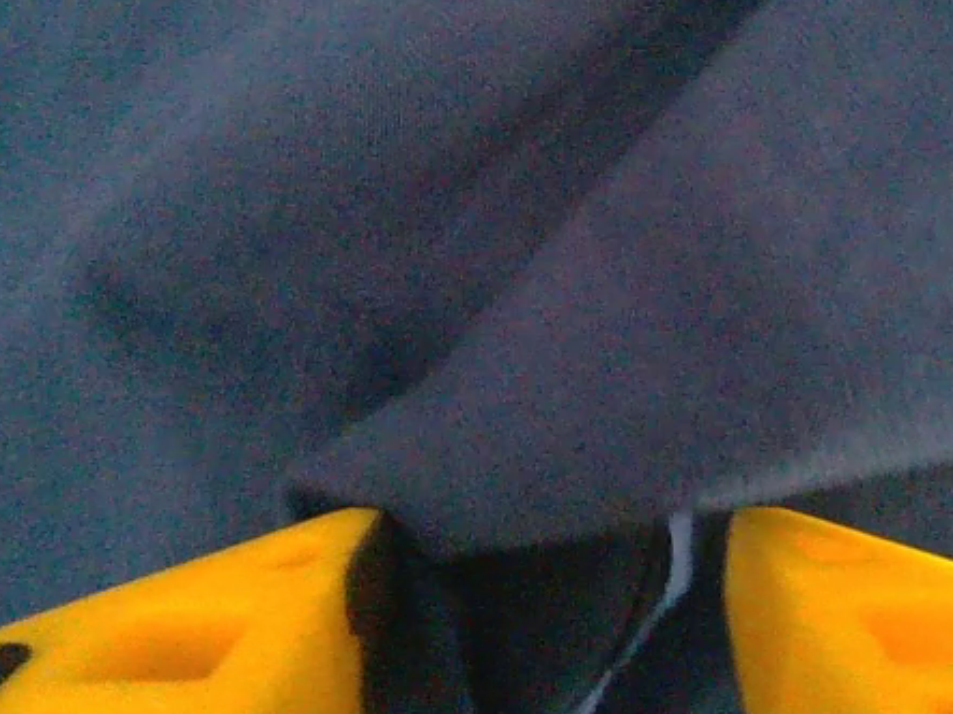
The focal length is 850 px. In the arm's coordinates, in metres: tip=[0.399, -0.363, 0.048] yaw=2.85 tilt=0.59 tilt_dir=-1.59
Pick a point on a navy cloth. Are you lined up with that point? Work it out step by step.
Navy cloth: pixel (513, 136)
Where the gripper would land: (559, 552)
Gap right in the image ≈ -0.005 m
Gap up in the image ≈ 0.048 m
Image right, in the arm's axes = (cos(yaw), sin(yaw)) = (cos(2.85), sin(2.85)) = (-0.958, 0.287)
Image up, in the arm's axes = (-sin(yaw), cos(yaw)) = (-0.287, -0.958)
Move = gap right * image right + gap up * image up = -0.005 * (-0.958, 0.287) + 0.048 * (-0.287, -0.958) = (-0.009, -0.047) m
Target = tip + move = (0.399, -0.363) + (-0.009, -0.047) = (0.390, -0.410) m
Distance to move = sqrt((-0.009)^2 + (-0.047)^2) = 0.048 m
Lined up (within 0.02 m)? 0.048 >= 0.02, so no
